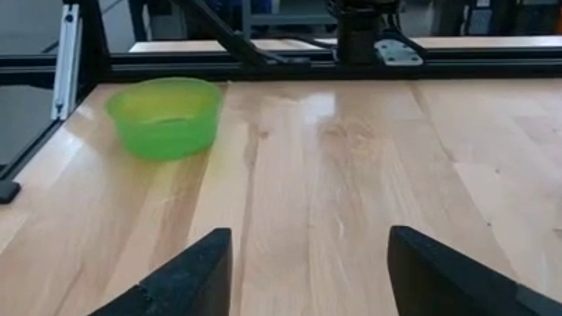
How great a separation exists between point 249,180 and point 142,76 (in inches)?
11.16

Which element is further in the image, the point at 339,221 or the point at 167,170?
the point at 167,170

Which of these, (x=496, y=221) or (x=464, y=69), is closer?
(x=496, y=221)

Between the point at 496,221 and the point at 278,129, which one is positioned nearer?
the point at 496,221

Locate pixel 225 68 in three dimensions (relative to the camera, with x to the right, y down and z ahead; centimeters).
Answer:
(-7.3, -11.7, 59.6)

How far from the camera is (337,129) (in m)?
0.482

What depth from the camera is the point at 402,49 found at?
611mm

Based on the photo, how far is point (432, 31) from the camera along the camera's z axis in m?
2.908

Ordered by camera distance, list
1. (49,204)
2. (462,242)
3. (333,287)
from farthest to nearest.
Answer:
(49,204) → (462,242) → (333,287)

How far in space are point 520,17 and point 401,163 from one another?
8.079ft

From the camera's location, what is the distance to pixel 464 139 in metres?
0.461

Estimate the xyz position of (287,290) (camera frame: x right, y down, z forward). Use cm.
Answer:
(0.4, 8.5, 29.4)

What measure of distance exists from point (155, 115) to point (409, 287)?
44.3cm

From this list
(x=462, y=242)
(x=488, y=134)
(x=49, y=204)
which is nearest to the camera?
(x=462, y=242)

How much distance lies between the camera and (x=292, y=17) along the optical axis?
256.0cm

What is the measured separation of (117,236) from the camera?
33.8 cm

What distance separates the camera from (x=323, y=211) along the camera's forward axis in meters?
0.364

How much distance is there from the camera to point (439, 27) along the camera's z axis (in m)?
2.787

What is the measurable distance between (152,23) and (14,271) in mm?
2338

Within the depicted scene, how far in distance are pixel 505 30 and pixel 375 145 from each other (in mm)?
2427

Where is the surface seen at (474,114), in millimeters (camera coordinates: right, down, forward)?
(212, -48, 511)

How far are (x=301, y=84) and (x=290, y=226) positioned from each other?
278mm

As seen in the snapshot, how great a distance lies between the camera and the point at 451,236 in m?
0.338
